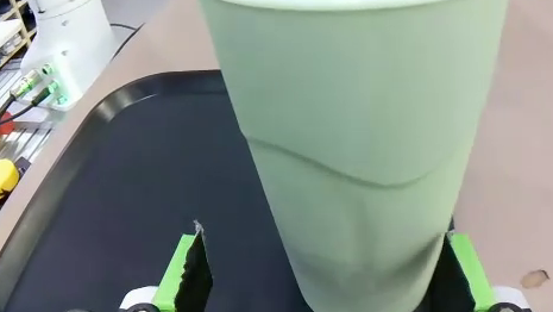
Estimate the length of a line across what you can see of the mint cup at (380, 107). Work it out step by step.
Actual size: about 6.9 cm
Edge pixels: (251, 149), (493, 71)
Apparent size = sqrt((493 - 251)^2 + (149 - 71)^2) = 254 px
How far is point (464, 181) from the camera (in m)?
0.250
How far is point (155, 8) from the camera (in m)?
2.838
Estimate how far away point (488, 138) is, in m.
0.278
